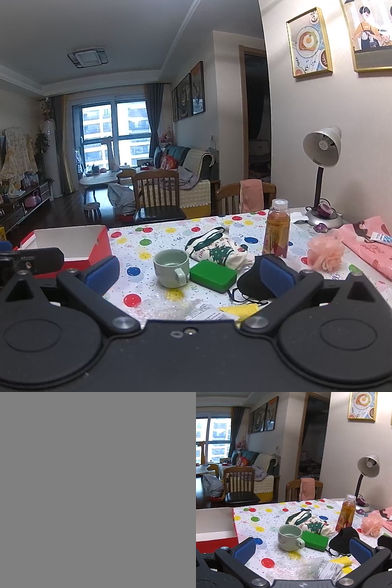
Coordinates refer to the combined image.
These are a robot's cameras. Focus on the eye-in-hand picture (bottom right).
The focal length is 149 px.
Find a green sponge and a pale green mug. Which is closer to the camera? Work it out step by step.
Green sponge: pixel (315, 543), depth ~ 54.8 cm
Pale green mug: pixel (290, 537), depth ~ 48.7 cm
Compare the depths: 48.7 < 54.8
Closer to the camera: pale green mug
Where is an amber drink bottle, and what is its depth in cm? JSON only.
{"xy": [347, 513], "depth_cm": 63.8}
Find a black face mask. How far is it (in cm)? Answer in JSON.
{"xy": [342, 539], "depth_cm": 54.2}
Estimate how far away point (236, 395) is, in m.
3.05
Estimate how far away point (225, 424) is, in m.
3.98
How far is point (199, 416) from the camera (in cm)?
329.0
